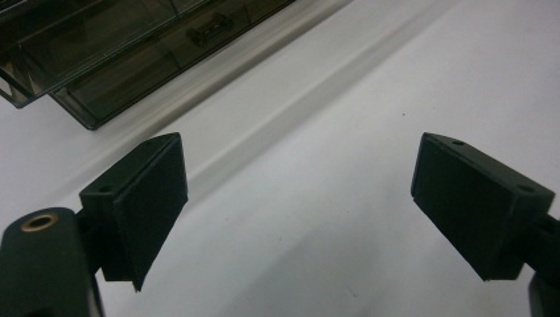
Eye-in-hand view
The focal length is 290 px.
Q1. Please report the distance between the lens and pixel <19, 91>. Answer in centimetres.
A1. I'd say 11.7 cm.

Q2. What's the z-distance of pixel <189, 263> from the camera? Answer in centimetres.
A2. I'd estimate 13.3 cm.

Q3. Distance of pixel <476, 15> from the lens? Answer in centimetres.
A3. Its depth is about 19.4 cm.

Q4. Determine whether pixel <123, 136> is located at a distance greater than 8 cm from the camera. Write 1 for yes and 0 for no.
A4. 1

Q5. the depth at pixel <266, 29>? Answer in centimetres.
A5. About 24.4 cm.

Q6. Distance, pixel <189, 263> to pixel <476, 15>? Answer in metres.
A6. Just about 0.237 m.

